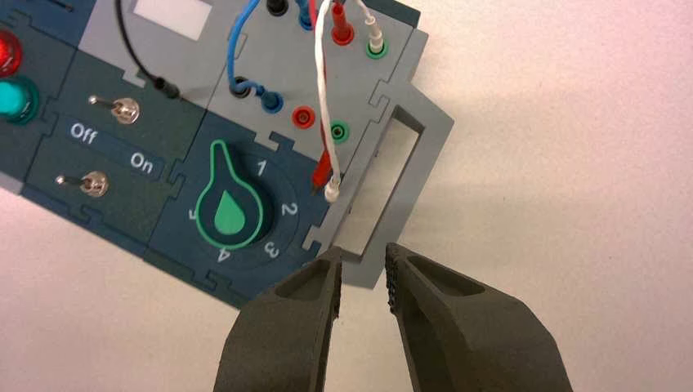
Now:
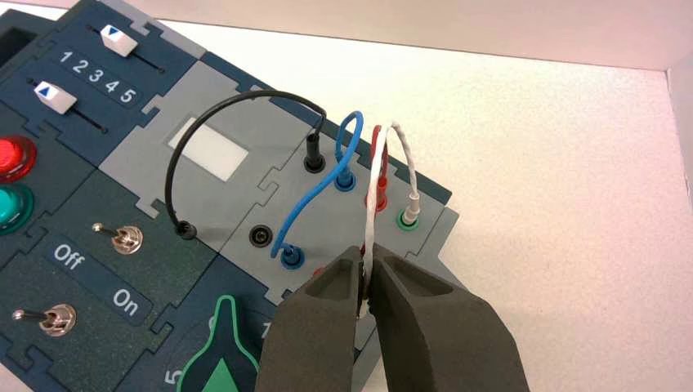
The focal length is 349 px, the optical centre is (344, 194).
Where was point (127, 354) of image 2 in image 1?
[155, 202]
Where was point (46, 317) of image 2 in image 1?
[84, 182]
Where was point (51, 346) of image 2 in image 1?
[98, 203]
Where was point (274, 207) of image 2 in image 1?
[247, 57]
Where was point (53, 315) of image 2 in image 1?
[89, 180]
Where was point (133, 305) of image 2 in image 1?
[148, 165]
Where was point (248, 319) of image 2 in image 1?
[244, 161]
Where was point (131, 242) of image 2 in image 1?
[129, 111]
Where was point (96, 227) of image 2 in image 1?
[92, 99]
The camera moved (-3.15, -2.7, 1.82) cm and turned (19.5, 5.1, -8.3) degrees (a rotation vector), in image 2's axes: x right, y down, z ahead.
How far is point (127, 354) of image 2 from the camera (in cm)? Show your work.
In image 1: (155, 202)
Lens distortion: small
Without the rotation = (155, 202) rotated by (-19.5, -5.1, 8.3) degrees = (92, 296)
Disparity in y = 296 - 354 = -58 px
Pixels from centre = 296 - 194 = 102 px
Depth = (focal length · move down - pixels from centre · move ahead) / disparity = (349 · (-2.7) - 102 · 1.82) / (-58) = (-942.3 - 185.64) / (-58) = -1127.94 / (-58) = 19.4 cm
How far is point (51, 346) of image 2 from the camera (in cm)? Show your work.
In image 1: (98, 203)
Lens distortion: small
Without the rotation = (98, 203) rotated by (-19.5, -5.1, 8.3) degrees = (25, 288)
Disparity in y = 288 - 346 = -58 px
Pixels from centre = 288 - 194 = 94 px
Depth = (focal length · move down - pixels from centre · move ahead) / disparity = (349 · (-2.7) - 94 · 1.82) / (-58) = (-942.3 - 171.08) / (-58) = -1113.38 / (-58) = 19.2 cm
